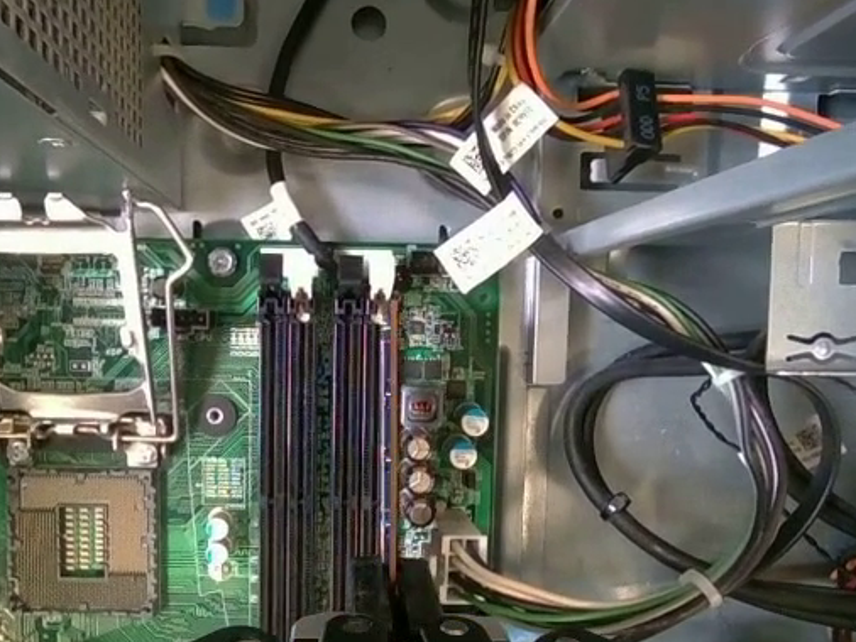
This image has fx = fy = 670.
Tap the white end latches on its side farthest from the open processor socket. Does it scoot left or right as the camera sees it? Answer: Left
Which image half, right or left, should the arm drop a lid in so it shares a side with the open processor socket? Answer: Left
